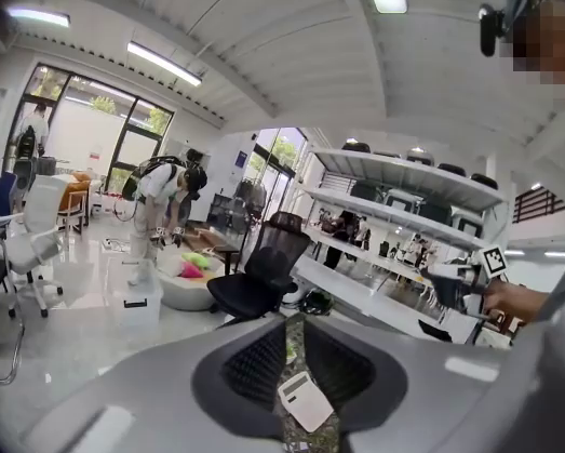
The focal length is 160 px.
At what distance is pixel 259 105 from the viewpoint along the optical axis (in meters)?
2.472

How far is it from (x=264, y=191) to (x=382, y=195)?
448.5cm

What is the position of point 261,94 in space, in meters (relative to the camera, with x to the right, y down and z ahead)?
(-0.383, -2.253, 2.397)

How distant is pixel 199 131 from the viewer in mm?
3556

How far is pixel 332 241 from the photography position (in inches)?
55.18

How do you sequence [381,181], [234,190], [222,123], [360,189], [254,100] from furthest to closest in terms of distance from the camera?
[234,190], [222,123], [254,100], [381,181], [360,189]

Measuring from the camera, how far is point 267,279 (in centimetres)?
142.7

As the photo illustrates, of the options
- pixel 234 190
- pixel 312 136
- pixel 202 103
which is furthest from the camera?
pixel 312 136

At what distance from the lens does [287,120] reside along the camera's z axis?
2.682 metres

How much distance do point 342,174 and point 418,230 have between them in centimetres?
117.3

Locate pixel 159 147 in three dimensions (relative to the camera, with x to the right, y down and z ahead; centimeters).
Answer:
(-287.8, -186.2, 318.8)

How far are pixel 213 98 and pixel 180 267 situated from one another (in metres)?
3.463

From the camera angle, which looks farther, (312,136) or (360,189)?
(312,136)

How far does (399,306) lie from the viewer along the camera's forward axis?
1.323 meters

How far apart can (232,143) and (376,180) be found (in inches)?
160.07

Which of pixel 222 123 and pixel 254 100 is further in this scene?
pixel 222 123

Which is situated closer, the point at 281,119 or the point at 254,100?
the point at 254,100

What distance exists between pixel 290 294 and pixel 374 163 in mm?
1575

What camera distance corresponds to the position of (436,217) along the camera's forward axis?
1.049 meters

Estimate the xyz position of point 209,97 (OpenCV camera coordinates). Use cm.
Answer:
(-160.2, -275.9, 290.1)

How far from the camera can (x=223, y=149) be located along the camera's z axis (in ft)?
13.731

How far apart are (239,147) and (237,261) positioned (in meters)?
3.612

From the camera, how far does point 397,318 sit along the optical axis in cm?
107.3
